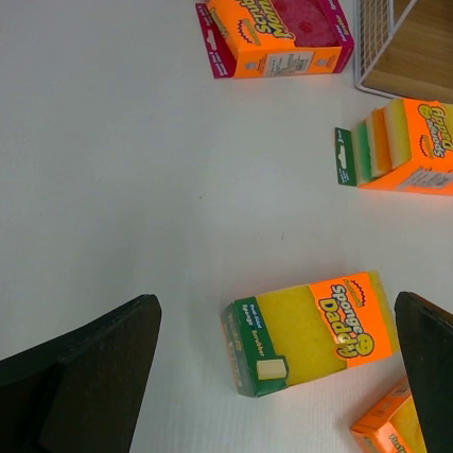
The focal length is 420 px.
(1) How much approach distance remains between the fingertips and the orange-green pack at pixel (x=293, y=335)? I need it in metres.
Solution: 0.068
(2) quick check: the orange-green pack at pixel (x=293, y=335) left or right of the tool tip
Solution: right
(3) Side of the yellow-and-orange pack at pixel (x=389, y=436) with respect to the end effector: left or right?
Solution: right
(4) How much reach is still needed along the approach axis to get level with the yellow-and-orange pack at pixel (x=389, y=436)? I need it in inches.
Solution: 0.7
